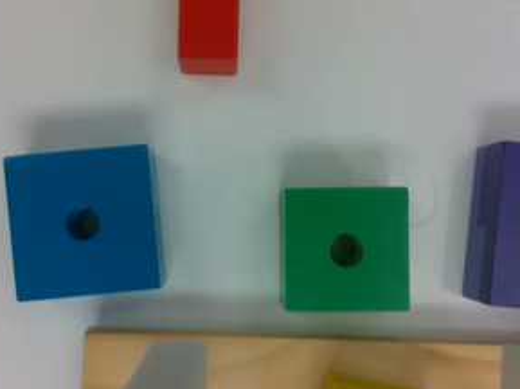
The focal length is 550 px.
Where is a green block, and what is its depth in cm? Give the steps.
Location: (344, 235)
Edge pixels: (283, 249), (407, 249)
Apparent span = 407 - 283 = 124 px
Physical span: about 5.9 cm
Depth = focal length * physical span / apparent span = 550 * 5.9 / 124 = 26.2 cm
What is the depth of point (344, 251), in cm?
29.2
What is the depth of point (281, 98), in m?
0.296
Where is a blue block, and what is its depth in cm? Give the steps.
Location: (85, 211)
Edge pixels: (12, 229), (159, 215)
Apparent span = sqrt((159 - 12)^2 + (229 - 215)^2) = 148 px
Physical span: about 7.0 cm
Depth = focal length * physical span / apparent span = 550 * 7.0 / 148 = 26.0 cm
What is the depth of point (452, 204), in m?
0.297
